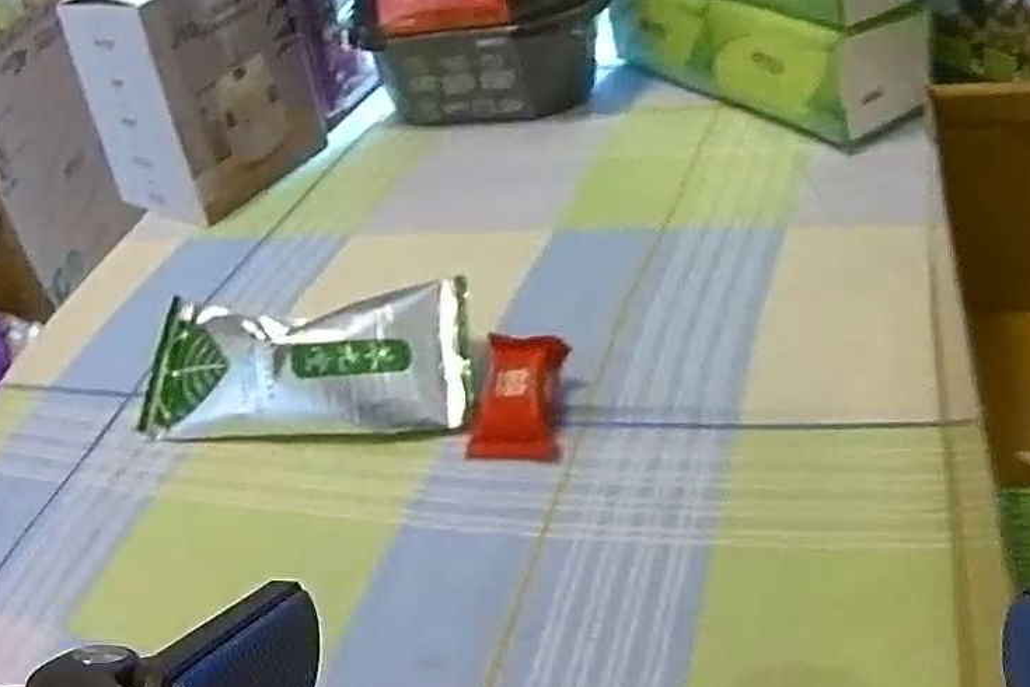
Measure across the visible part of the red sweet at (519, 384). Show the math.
Physical size ≈ 6.1 cm
Edge pixels: (512, 457), (525, 336)
Size in the image = √((525 − 512)² + (457 − 336)²) = 122 px
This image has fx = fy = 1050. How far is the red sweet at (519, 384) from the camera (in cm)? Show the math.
Depth = focal length × physical size / size in the image = 1050 × 6.1 / 122 = 52.5 cm
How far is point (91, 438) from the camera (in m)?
0.54
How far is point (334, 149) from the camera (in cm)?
79.9
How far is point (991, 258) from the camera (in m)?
0.50
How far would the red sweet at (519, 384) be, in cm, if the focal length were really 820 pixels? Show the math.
Depth = focal length × physical size / size in the image = 820 × 6.1 / 122 = 41.0 cm
